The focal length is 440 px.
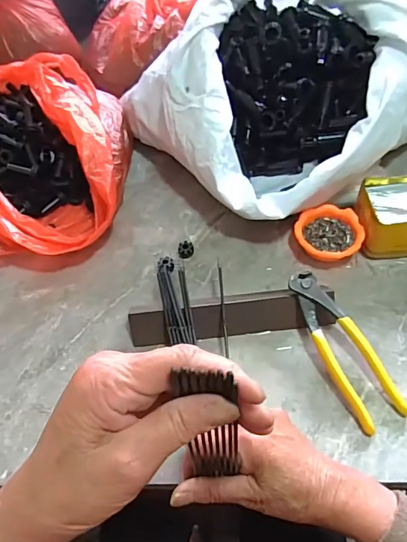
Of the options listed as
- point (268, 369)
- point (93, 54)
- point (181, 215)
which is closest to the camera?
point (268, 369)

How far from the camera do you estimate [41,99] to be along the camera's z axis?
582mm

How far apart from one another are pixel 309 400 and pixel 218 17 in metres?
0.47

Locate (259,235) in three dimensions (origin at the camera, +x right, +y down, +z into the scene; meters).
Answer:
(0.071, -0.044, 0.559)

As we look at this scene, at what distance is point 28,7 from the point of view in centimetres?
72.3

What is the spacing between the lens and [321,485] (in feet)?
1.09

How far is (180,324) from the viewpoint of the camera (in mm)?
452

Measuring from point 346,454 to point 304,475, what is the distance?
0.08 meters

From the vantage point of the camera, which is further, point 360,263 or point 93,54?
point 93,54

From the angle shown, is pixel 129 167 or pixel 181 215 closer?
pixel 181 215

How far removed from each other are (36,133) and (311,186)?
1.194 ft

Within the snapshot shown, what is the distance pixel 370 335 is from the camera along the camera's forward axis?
46.2 cm

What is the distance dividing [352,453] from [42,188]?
0.48 m

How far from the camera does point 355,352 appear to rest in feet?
1.48

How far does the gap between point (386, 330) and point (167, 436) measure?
33.1 cm

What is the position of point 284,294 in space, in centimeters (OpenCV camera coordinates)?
(8.7, 2.6, 47.4)

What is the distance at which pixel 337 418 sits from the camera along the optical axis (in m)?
0.41

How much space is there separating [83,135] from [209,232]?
0.633ft

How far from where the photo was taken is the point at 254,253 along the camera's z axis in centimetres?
54.5

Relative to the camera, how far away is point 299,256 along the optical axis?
0.54 metres

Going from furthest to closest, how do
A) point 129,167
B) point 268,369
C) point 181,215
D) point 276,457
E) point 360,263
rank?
point 129,167
point 181,215
point 360,263
point 268,369
point 276,457

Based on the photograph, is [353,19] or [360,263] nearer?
[360,263]

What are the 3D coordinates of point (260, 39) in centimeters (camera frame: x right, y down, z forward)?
(7.6, -30.5, 59.3)
